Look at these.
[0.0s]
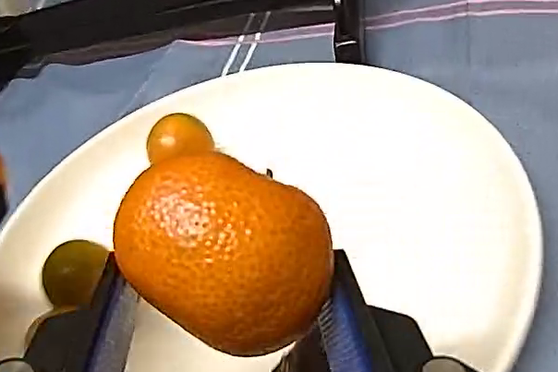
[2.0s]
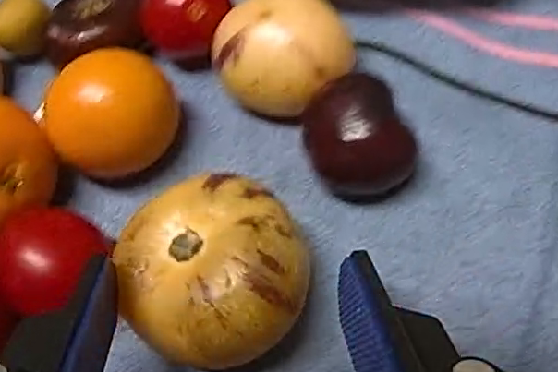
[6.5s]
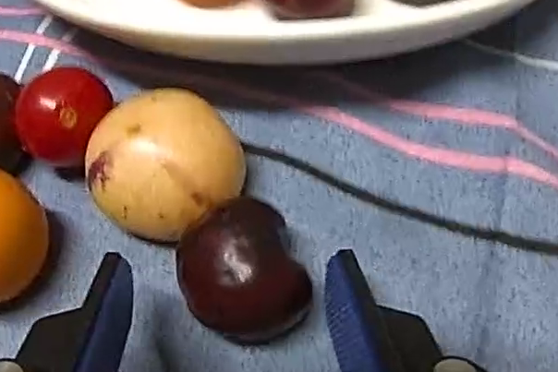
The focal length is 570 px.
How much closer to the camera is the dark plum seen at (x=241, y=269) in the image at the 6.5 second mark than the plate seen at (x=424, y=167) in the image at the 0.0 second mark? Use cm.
13.1 cm

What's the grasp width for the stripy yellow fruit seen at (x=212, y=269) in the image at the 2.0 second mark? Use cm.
4.3 cm

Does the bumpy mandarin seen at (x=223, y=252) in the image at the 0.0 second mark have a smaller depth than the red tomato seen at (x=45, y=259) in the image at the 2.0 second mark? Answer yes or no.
yes

